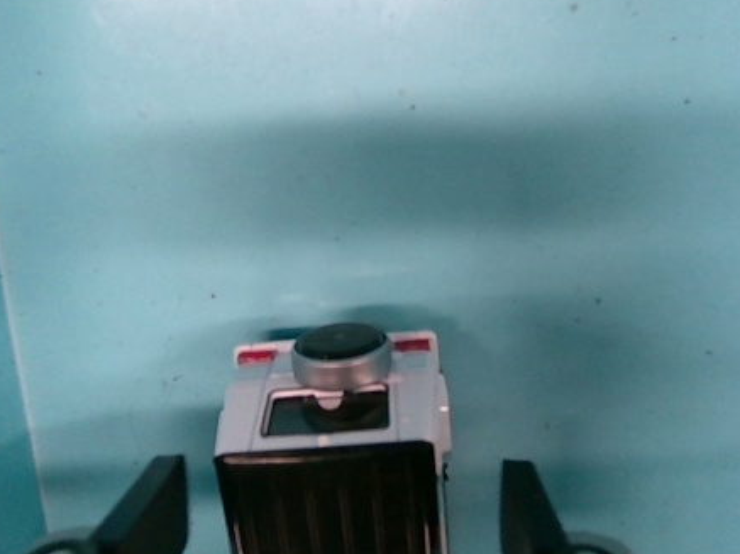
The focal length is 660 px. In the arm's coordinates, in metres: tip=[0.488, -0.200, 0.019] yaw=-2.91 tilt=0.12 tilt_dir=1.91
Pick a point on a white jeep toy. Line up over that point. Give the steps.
White jeep toy: pixel (339, 492)
Going straight down, the gripper lands at: (348, 487)
Gap right in the image ≈ 0.000 m
Gap up in the image ≈ 0.021 m
Image right, in the arm's axes = (cos(yaw), sin(yaw)) = (cos(-2.91), sin(-2.91)) = (-0.973, -0.230)
Image up, in the arm's axes = (-sin(yaw), cos(yaw)) = (0.230, -0.973)
Move = gap right · image right + gap up · image up = 0.000 · (-0.973, -0.230) + 0.021 · (0.230, -0.973) = (0.005, -0.020) m
New position = tip + move = (0.488, -0.200) + (0.005, -0.020) = (0.493, -0.220) m
Distance to move = √(0.005² + (-0.020)²) = 0.021 m
Lined up before moving (within 0.02 m)? 0.021 ≥ 0.02, so no
